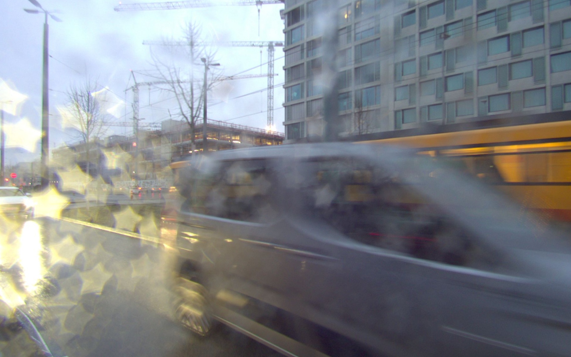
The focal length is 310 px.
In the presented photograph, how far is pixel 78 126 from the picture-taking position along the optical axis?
16.2 m

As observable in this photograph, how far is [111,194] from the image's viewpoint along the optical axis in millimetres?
54710

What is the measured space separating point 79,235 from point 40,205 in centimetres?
1636

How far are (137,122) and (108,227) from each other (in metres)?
47.1

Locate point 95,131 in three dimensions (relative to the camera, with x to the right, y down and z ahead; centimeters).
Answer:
(-986, -239, 1597)

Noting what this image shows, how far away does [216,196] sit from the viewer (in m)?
2.74

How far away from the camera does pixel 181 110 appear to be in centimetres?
950

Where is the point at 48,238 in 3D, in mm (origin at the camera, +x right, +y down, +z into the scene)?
(-6694, 1651, 8687)

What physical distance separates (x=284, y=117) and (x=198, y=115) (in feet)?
144

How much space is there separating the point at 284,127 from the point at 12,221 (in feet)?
135

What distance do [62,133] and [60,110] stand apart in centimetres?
112

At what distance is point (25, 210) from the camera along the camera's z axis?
14.7m

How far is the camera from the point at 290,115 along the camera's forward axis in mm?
51342

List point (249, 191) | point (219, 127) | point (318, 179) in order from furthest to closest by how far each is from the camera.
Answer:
point (219, 127) → point (249, 191) → point (318, 179)

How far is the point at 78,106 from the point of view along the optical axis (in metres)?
16.1

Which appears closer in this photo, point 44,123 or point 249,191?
point 249,191

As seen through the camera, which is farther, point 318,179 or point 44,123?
point 44,123

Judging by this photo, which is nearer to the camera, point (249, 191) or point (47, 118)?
point (249, 191)

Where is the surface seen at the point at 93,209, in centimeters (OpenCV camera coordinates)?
(-1164, 181, 1862)

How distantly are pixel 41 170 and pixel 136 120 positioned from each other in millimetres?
34693

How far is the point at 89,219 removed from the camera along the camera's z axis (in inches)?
493

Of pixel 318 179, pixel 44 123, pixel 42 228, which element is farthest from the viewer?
pixel 44 123

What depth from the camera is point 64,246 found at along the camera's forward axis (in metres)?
7.53
